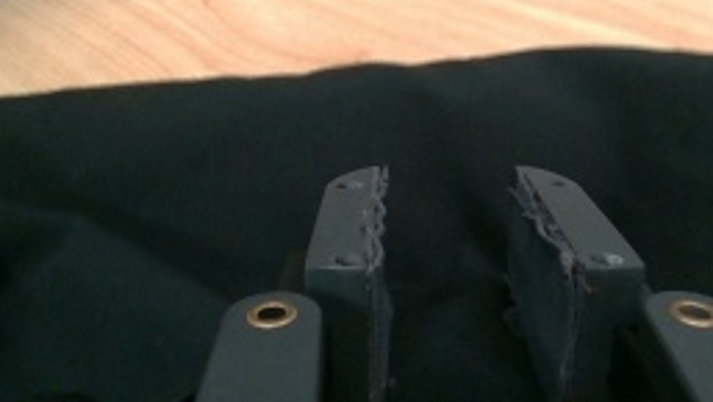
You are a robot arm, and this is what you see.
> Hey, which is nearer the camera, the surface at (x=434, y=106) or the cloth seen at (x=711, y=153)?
The cloth seen at (x=711, y=153).
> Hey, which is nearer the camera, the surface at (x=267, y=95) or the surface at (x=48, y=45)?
The surface at (x=267, y=95).
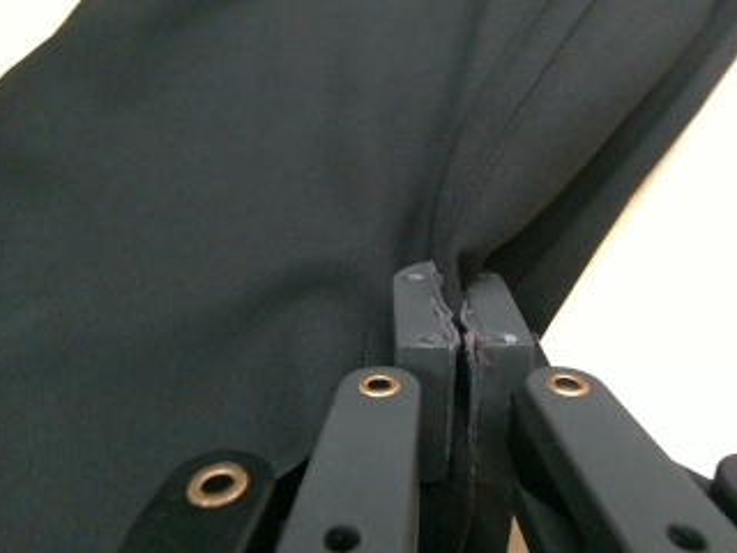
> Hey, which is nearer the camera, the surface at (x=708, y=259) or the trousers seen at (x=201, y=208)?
The surface at (x=708, y=259).
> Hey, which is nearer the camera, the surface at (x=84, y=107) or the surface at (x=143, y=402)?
The surface at (x=143, y=402).
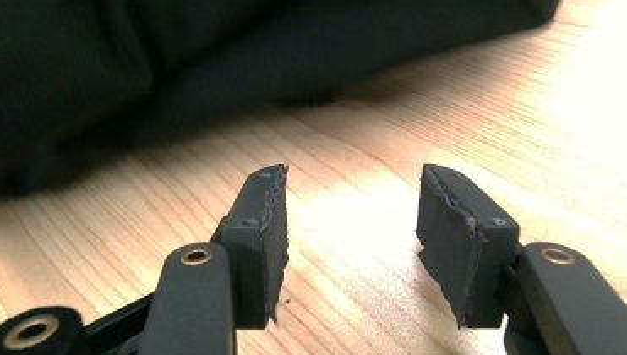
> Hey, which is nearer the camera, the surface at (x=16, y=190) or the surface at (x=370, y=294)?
The surface at (x=370, y=294).
